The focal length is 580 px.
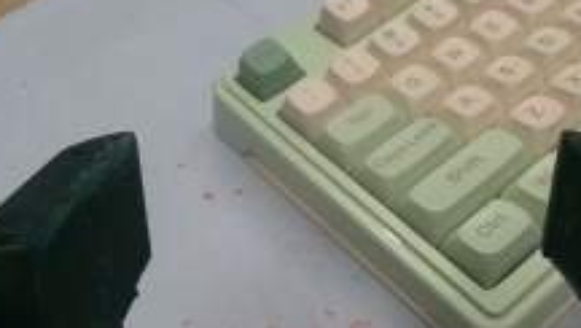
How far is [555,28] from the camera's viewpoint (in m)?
0.200

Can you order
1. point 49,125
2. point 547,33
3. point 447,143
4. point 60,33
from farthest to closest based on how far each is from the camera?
point 60,33
point 49,125
point 547,33
point 447,143

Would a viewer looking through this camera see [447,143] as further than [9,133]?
No

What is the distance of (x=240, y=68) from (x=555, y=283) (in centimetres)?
12.8

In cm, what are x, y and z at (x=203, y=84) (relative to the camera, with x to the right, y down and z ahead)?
(-4.0, -3.6, 27.4)

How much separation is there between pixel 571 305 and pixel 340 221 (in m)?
0.071

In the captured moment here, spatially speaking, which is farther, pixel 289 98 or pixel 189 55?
pixel 189 55

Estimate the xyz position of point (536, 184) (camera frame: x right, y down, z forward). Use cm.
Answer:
(6.8, 0.6, 15.6)

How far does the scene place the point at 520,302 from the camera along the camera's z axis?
0.143 metres

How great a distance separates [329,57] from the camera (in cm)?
21.7

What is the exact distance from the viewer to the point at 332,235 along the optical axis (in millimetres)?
194

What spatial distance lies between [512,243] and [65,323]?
0.112 m

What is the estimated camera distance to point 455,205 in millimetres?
157

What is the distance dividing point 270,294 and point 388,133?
64 mm

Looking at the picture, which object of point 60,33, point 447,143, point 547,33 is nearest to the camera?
point 447,143

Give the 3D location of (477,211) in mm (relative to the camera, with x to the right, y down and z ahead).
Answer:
(53, 13, 160)

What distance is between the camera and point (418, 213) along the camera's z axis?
6.30 inches

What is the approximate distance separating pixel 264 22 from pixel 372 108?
12.7 cm

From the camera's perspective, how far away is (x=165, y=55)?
0.298m

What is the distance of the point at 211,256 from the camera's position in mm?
203

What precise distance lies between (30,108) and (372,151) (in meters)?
0.191

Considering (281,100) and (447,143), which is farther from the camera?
(281,100)

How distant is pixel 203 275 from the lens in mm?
199
